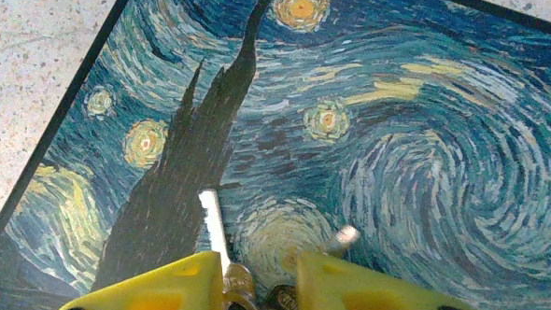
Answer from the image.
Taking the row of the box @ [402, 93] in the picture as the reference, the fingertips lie below it.
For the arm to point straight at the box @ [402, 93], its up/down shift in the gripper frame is 4 centimeters up.
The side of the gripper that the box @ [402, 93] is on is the right.
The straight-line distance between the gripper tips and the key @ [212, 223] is 2 centimeters.
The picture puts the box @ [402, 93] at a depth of 10 centimeters.
